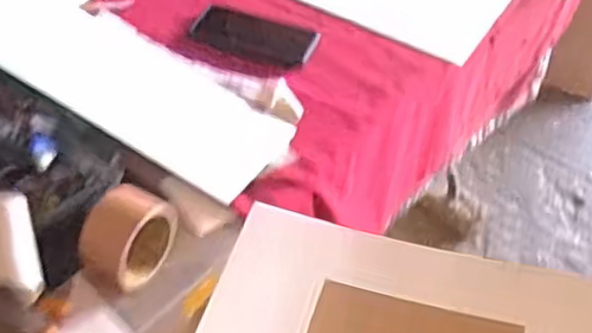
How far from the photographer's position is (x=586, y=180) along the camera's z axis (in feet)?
7.153

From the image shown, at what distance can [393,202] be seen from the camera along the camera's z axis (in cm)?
117.9

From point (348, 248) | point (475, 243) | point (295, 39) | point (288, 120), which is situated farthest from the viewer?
point (475, 243)

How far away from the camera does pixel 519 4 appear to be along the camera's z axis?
1243 millimetres

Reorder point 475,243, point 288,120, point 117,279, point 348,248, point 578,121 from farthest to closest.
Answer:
1. point 578,121
2. point 475,243
3. point 288,120
4. point 117,279
5. point 348,248

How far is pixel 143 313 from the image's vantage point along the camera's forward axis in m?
0.750

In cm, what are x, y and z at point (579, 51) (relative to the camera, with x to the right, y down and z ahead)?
(83.4, -33.6, 232.7)

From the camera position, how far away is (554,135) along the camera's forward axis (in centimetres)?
228.0

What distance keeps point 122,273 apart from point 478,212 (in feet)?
4.528

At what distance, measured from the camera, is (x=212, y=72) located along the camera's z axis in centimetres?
99.7

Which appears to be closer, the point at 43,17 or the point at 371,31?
the point at 43,17

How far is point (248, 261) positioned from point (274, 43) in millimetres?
504

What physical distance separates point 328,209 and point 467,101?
0.450 m

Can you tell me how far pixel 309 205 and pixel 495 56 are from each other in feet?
1.729

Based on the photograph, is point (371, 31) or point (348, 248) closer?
point (348, 248)

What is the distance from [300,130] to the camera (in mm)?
949

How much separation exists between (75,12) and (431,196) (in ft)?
3.662

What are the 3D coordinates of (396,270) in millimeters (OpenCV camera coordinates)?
(78, 82, 607)

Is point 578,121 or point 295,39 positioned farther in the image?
point 578,121

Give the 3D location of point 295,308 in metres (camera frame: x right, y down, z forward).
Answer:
(0.000, 0.108, 0.587)

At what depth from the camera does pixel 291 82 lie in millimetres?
1003

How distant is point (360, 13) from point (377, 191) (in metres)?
0.278

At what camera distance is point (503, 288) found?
586mm
